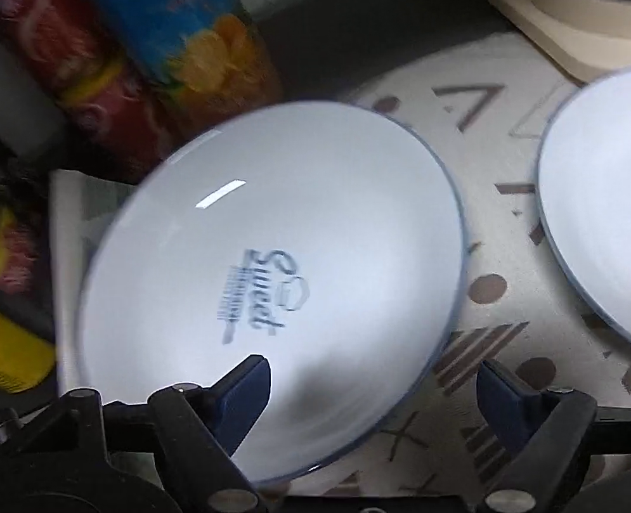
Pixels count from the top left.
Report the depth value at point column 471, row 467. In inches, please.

6.4 in

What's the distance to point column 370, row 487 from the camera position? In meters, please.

0.172 m

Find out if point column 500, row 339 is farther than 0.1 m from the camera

Yes

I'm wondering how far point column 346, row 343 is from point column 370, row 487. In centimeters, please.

6.6 cm

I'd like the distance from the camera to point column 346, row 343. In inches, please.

8.3 in

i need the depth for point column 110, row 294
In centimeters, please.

24.4 cm

